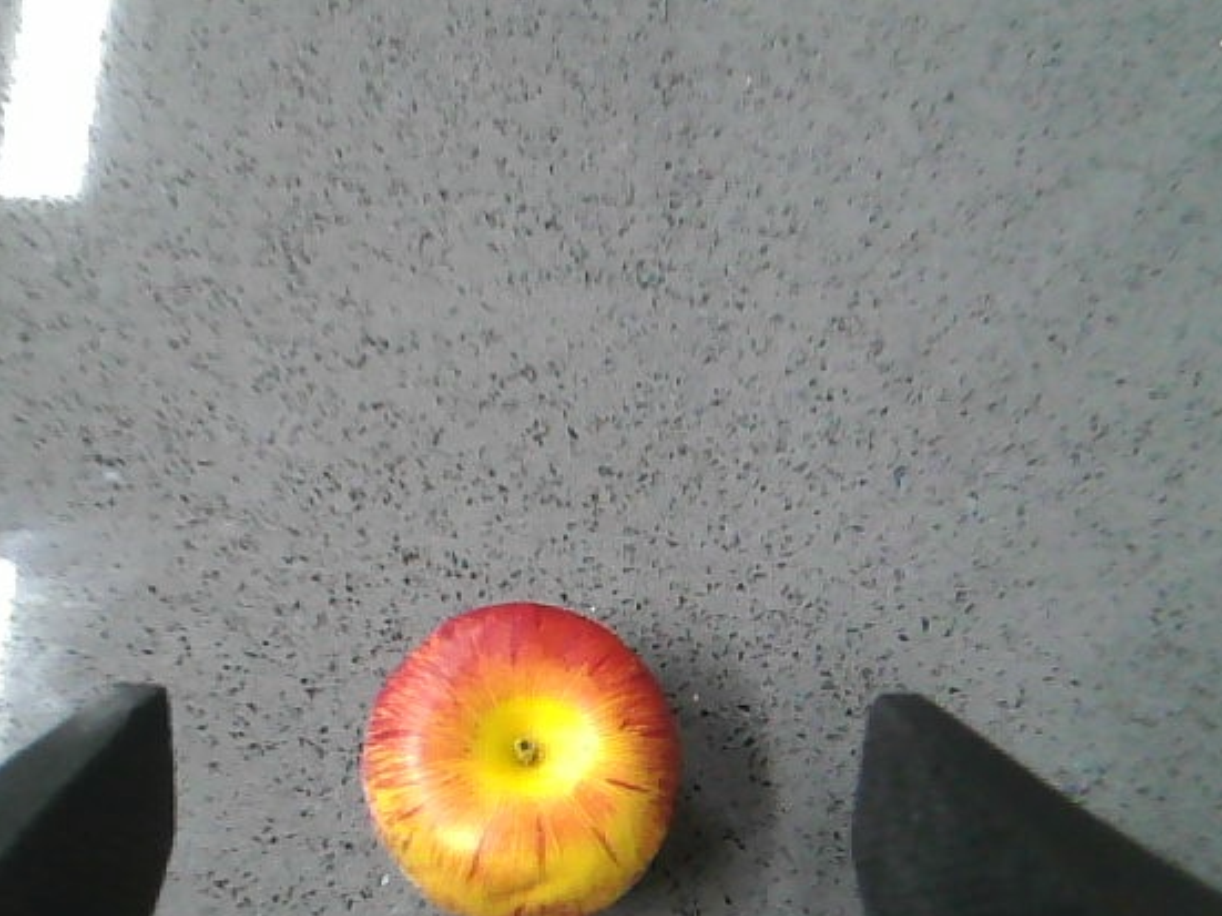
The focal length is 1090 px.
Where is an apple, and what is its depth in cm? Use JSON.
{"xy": [520, 764], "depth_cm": 23.6}
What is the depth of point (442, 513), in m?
0.32
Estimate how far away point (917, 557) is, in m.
0.31
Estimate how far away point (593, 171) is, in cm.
36.2
